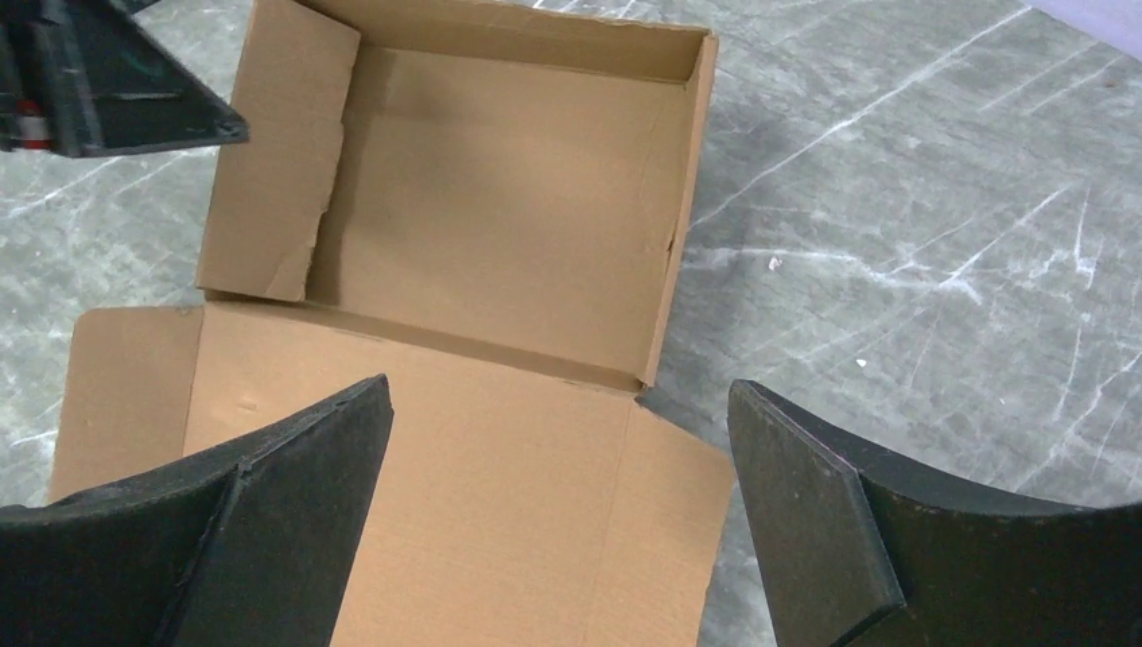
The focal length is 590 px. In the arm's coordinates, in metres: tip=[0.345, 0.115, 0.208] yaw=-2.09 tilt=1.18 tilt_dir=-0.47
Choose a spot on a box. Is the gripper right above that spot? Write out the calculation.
Box: pixel (450, 202)
Spot straight below the gripper: (606, 448)
Error right in the image ~ -0.107 m
Error up in the image ~ 0.165 m
Image right, in the arm's axes = (cos(yaw), sin(yaw)) = (cos(-2.09), sin(-2.09)) = (-0.496, -0.868)
Image up, in the arm's axes = (-sin(yaw), cos(yaw)) = (0.868, -0.496)
Move = error right * image right + error up * image up = -0.107 * (-0.496, -0.868) + 0.165 * (0.868, -0.496) = (0.196, 0.011) m
Target = tip + move = (0.345, 0.115) + (0.196, 0.011) = (0.541, 0.126) m
Distance to move = sqrt(0.196**2 + 0.011**2) = 0.196 m
Lined up (within 0.02 m)? 0.196 >= 0.02, so no
